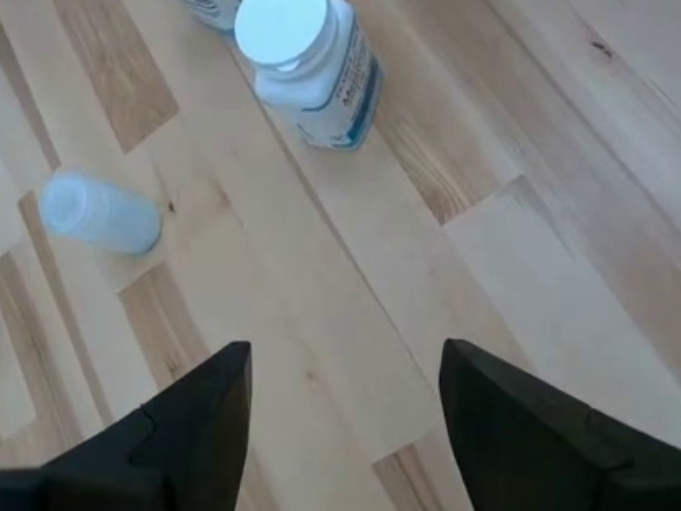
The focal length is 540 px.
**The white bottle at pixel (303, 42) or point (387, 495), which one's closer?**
The white bottle at pixel (303, 42), it seems.

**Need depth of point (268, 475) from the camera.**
Close to 26.9 centimeters.

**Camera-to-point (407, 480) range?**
Roughly 24.9 centimeters.

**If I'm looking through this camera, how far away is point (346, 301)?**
Approximately 27.2 centimeters.

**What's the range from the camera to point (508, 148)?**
Roughly 26.1 centimeters.

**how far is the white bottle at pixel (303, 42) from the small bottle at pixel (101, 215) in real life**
It comes to 13.6 centimeters.

